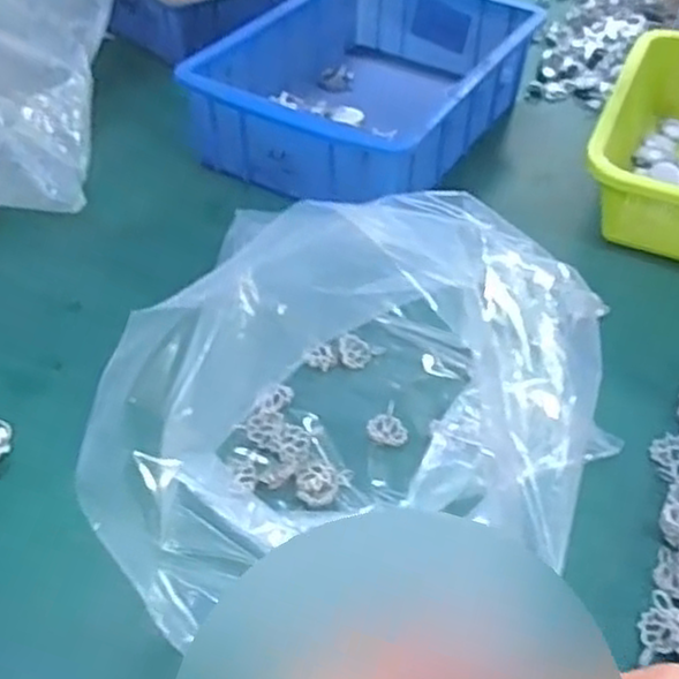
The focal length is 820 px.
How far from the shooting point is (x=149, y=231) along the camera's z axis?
0.628m

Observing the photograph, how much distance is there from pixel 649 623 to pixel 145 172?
0.492 metres

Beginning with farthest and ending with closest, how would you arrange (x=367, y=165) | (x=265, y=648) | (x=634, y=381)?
(x=367, y=165)
(x=634, y=381)
(x=265, y=648)

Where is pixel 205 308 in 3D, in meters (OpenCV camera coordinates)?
(-0.062, -0.014, 0.384)

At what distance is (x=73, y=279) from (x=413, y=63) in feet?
1.404

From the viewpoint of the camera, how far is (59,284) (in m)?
0.582

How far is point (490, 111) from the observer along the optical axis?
733 millimetres

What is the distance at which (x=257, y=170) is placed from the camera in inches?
26.26

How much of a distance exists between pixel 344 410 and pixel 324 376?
3.0 cm

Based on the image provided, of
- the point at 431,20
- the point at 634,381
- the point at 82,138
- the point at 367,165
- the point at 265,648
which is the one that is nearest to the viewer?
the point at 265,648

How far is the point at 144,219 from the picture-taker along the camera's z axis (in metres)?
0.635

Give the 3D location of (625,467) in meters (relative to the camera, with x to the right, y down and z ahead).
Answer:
(0.170, 0.076, 0.481)

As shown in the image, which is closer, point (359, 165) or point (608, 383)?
point (608, 383)

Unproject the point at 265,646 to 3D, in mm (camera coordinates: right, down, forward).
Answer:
(-23, 97, 258)

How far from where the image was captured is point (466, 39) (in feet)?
2.596

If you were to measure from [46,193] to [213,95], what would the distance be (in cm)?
14.8

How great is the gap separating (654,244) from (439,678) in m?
0.444

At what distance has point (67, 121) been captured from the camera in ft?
2.272

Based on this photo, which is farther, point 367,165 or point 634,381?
point 367,165

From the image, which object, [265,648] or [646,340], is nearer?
[265,648]

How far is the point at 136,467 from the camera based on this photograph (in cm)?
37.9

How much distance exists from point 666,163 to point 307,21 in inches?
13.71

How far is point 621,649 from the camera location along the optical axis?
15.75 inches
